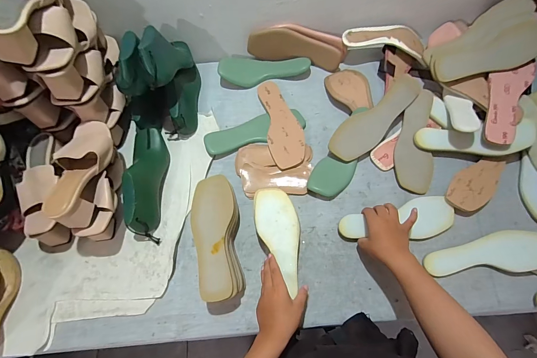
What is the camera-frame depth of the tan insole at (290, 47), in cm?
71.1
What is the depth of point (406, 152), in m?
0.637
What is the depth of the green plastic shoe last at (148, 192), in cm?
61.5
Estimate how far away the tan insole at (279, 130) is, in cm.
68.0
